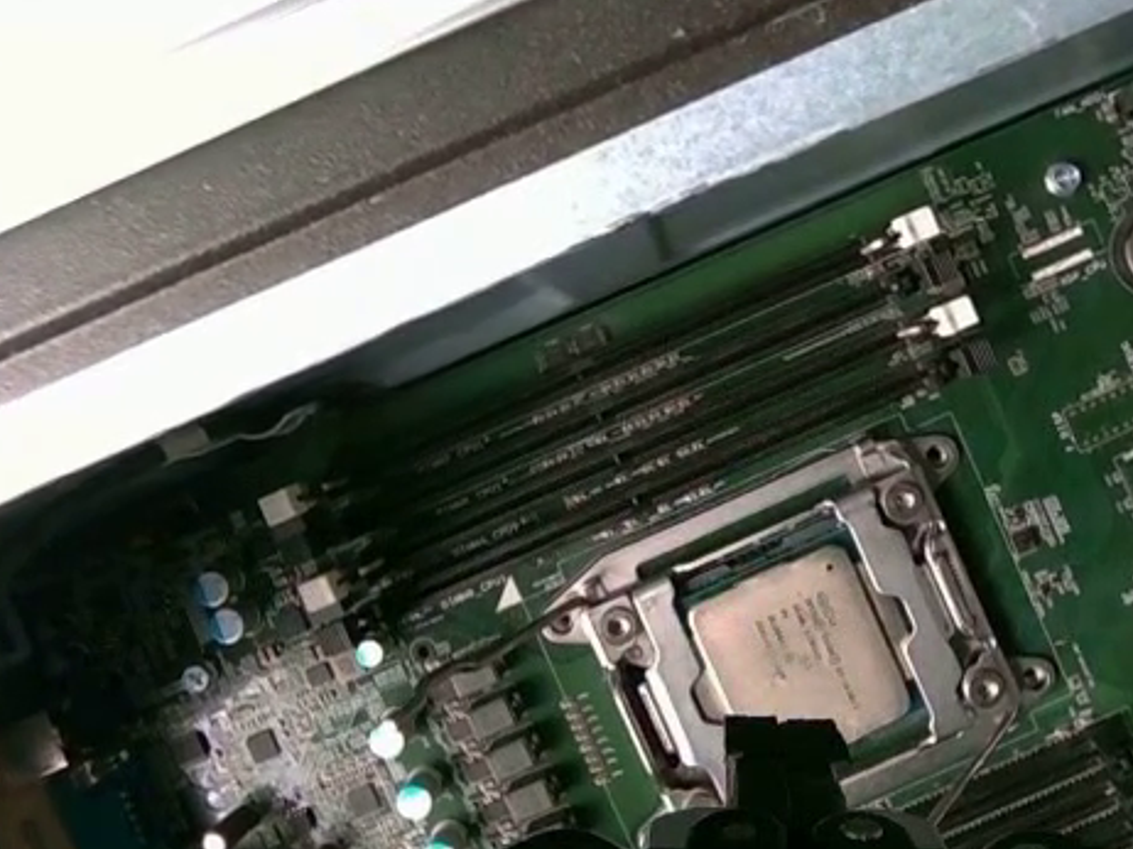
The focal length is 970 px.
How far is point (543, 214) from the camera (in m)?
0.074
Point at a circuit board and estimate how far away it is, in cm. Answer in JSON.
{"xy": [979, 469], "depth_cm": 22.3}
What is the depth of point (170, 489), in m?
0.220
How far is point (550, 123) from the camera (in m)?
0.074
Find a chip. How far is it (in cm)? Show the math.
Position in the image: (793, 644)
Opposite edges: (718, 697), (879, 623)
Apparent span = √((879 - 718)² + (697 - 623)²) = 177 px
Real span ≈ 3.9 cm
Distance from the camera = focal length × real span / apparent span = 970 × 3.9 / 177 = 21.4 cm
